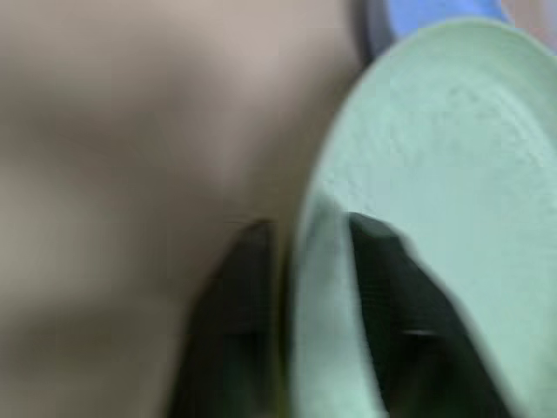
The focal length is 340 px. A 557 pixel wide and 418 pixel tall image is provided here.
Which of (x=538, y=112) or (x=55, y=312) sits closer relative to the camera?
(x=55, y=312)

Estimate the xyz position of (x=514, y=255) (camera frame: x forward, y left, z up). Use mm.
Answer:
(158, -112, -22)

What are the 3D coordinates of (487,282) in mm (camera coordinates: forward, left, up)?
(148, -93, -32)

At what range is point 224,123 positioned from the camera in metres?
0.115

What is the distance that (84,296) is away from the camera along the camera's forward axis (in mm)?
88

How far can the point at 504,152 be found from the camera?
15.9 centimetres

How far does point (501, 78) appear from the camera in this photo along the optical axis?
0.492ft

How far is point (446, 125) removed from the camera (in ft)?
0.467

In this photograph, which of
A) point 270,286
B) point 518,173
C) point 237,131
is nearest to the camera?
point 270,286

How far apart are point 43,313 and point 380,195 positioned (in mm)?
105

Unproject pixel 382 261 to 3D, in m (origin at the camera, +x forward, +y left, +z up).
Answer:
(0.074, -0.023, -0.011)

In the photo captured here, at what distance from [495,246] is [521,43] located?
3.45 inches

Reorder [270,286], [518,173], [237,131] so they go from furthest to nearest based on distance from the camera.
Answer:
[518,173], [237,131], [270,286]

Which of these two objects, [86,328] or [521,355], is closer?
[86,328]

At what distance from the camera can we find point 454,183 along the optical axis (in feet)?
0.475

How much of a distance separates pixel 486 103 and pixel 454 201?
4.8 cm

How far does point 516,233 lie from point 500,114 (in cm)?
5.6

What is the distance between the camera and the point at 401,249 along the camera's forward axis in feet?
0.254

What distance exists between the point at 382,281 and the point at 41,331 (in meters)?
0.081

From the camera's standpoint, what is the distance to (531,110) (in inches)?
6.25

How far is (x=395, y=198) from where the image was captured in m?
0.125

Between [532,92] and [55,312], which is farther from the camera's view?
[532,92]
